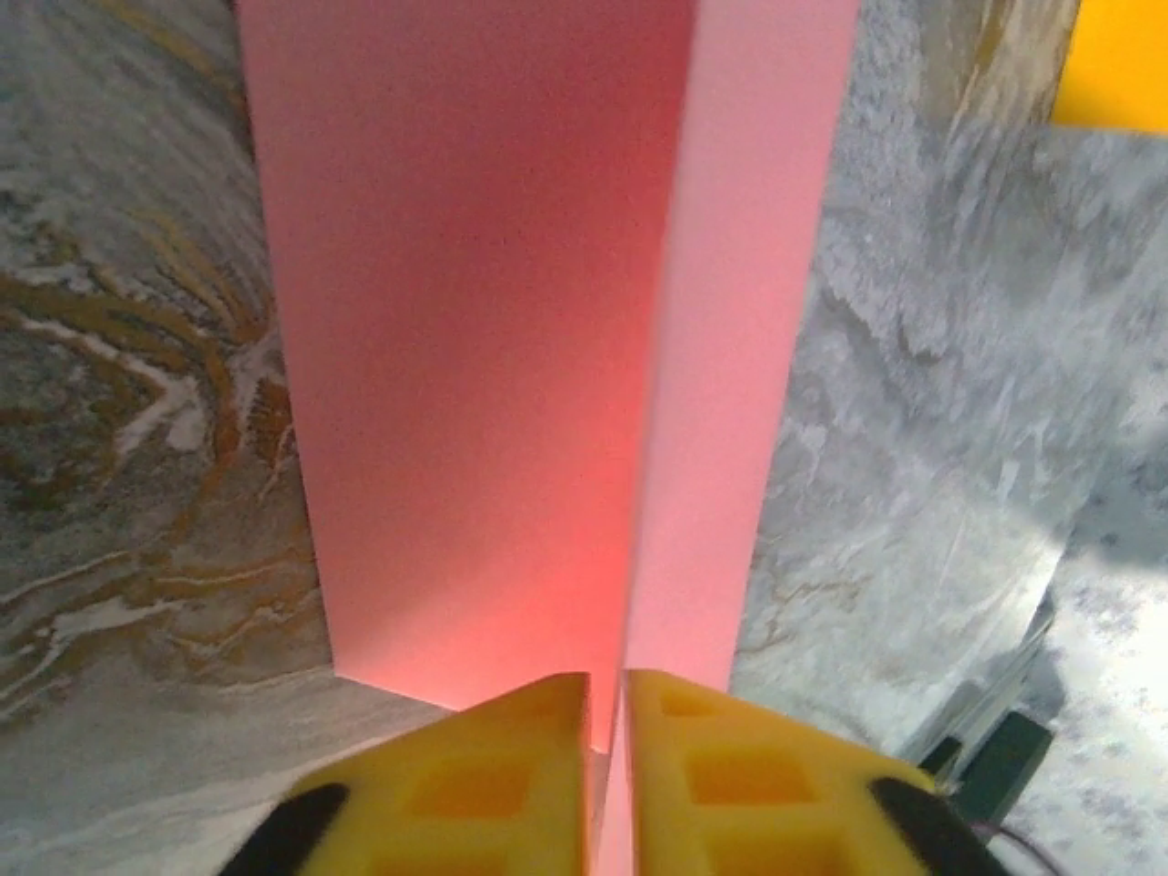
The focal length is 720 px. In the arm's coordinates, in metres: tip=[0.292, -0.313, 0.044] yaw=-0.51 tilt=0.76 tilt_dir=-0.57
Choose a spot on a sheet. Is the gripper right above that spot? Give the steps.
Sheet: at (493, 329)
Spot straight below the gripper: (472, 599)
Error right in the picture ≈ -0.005 m (measured in the arm's xy plane; from this camera angle, the point appears right of the landing spot)
Error up in the picture ≈ 0.051 m
Picture right, in the arm's axes = (cos(yaw), sin(yaw)) = (cos(-0.51), sin(-0.51)) = (0.873, -0.488)
Picture up, in the arm's axes = (-sin(yaw), cos(yaw)) = (0.488, 0.873)
Move = error right × picture right + error up × picture up = -0.005 × (0.873, -0.488) + 0.051 × (0.488, 0.873) = (0.021, 0.047) m
Target = tip + move = (0.292, -0.313) + (0.021, 0.047) = (0.313, -0.266) m
Distance to move = √(0.021² + 0.047²) = 0.051 m
Lined up (within 0.02 m)? 0.051 ≥ 0.02, so no
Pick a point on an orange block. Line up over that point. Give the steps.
Orange block: at (1114, 53)
Spot straight below the gripper: (472, 599)
Error right in the picture ≈ 0.193 m
Error up in the picture ≈ 0.076 m
Picture right, in the arm's axes = (cos(yaw), sin(yaw)) = (cos(-0.51), sin(-0.51)) = (0.873, -0.488)
Picture up, in the arm's axes = (-sin(yaw), cos(yaw)) = (0.488, 0.873)
Move = error right × picture right + error up × picture up = 0.193 × (0.873, -0.488) + 0.076 × (0.488, 0.873) = (0.206, -0.028) m
Target = tip + move = (0.292, -0.313) + (0.206, -0.028) = (0.498, -0.341) m
Distance to move = √(0.206² + (-0.028)²) = 0.208 m
Lined up before the move (within 0.02 m)? 0.208 ≥ 0.02, so no
